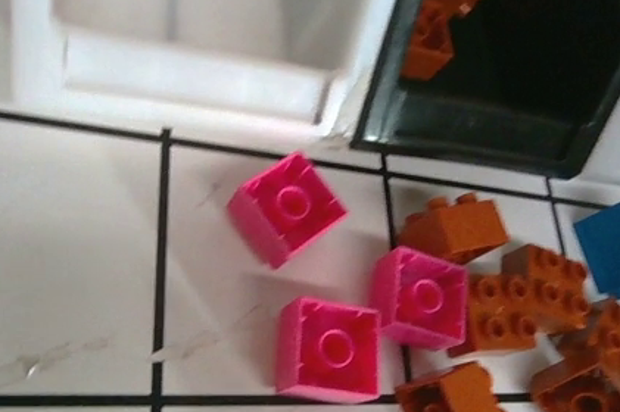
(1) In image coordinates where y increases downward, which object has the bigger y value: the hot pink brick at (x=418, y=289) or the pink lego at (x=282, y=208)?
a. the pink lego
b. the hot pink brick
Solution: b.
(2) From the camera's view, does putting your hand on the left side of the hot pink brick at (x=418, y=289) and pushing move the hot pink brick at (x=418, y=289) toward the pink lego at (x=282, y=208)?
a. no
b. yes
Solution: a.
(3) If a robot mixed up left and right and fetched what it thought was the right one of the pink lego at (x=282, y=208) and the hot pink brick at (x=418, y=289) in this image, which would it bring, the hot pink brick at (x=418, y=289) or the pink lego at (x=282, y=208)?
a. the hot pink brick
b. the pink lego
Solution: b.
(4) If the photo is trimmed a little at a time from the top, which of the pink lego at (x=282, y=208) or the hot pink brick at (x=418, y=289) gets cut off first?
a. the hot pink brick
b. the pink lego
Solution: b.
